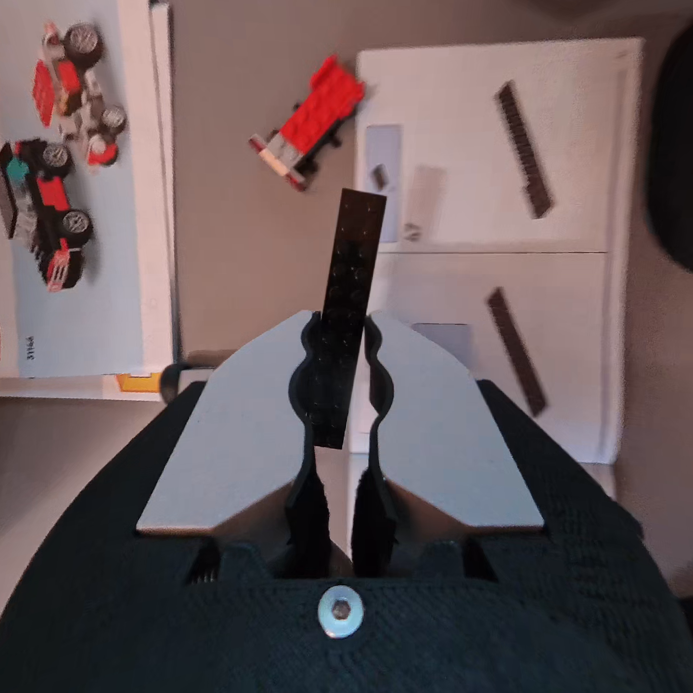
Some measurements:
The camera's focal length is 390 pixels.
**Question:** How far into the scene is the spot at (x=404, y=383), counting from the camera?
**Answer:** Approximately 9cm.

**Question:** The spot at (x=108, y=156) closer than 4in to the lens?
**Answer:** No.

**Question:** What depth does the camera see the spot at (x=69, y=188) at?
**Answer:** Approximately 20cm.

